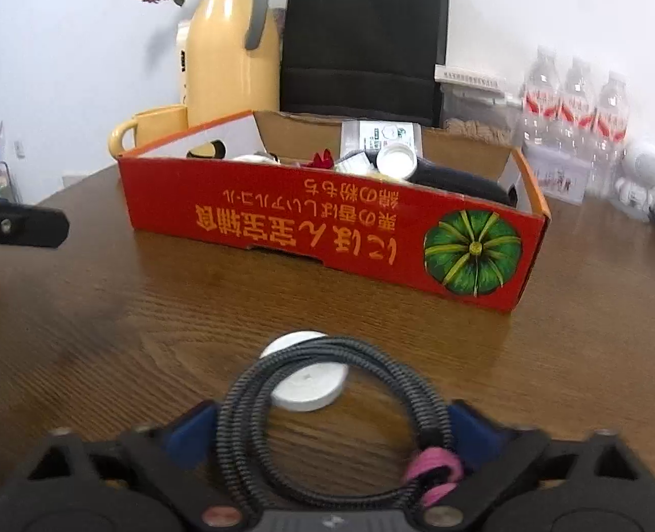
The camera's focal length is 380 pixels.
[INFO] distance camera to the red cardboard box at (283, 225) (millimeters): 251
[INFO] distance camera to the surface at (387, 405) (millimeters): 153
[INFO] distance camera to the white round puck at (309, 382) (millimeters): 149
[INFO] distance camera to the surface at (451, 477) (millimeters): 102
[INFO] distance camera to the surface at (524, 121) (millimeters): 506
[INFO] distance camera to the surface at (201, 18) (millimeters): 424
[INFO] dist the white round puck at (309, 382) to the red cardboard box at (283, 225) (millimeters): 128
